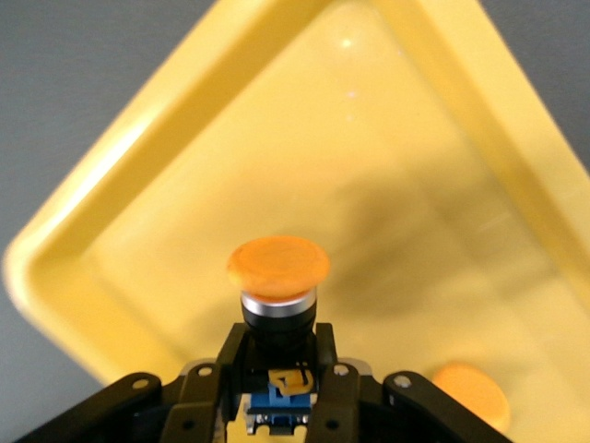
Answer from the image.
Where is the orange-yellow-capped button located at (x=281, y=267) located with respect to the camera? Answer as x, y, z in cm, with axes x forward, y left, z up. [12.5, 0.6, -1.5]
